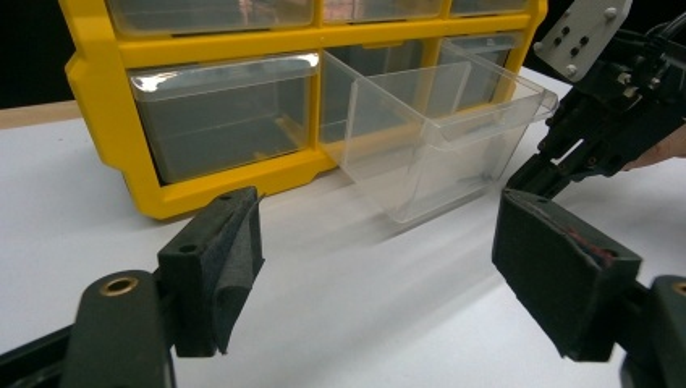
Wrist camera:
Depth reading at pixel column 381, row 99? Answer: 0.210 m
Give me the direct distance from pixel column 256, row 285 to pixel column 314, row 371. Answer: 0.064 m
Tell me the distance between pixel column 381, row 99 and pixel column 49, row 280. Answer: 0.220 m
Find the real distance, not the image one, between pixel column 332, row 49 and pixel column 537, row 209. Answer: 0.205 m
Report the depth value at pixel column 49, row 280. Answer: 0.202 m
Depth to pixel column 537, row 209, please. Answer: 0.085 m
